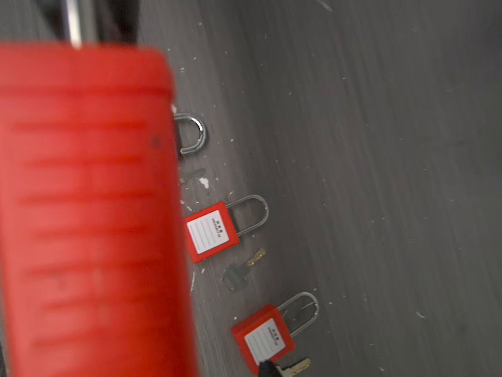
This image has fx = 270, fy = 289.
Query: If the image were rotated 180 degrees, which side of the red lock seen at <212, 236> would the small silver key seen at <305, 363> be on, left or right?
Result: left
Query: If you pan a magnifier downward starting at the photo's top edge, which of the red padlock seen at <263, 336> or the red lock does it pass over first?
Result: the red lock
Query: If this photo were flipped top-to-bottom, which side of the red lock would the small silver key seen at <305, 363> be on: left or right?
Result: right
Query: As the camera sees it, are both 'the gripper isn't left of the red padlock' and 'the red padlock isn't right of the gripper' true?
Result: no
Query: Sweeping a ruler's edge top-to-bottom across the picture, which object does it meet first, the red lock or the red padlock?
Result: the red lock
